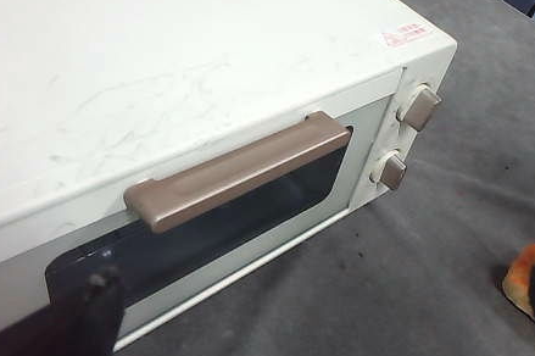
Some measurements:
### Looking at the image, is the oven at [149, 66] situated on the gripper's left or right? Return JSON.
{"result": "left"}

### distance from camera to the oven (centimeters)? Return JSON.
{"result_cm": 32.0}

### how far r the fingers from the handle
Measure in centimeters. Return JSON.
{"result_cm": 17.8}

